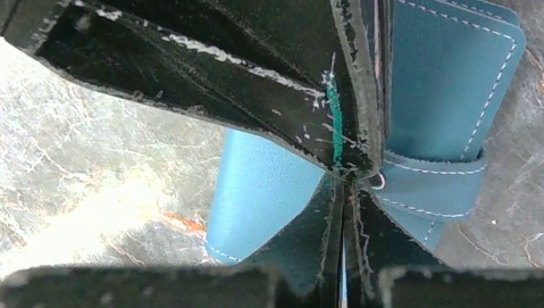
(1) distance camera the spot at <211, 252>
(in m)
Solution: 0.182 m
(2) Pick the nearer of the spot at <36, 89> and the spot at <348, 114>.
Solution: The spot at <348, 114>
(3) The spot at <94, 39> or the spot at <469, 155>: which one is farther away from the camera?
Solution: The spot at <469, 155>
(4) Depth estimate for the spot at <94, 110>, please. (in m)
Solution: 0.188 m
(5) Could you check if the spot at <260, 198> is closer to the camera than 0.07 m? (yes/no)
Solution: No
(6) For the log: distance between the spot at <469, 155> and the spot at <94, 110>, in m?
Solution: 0.132 m
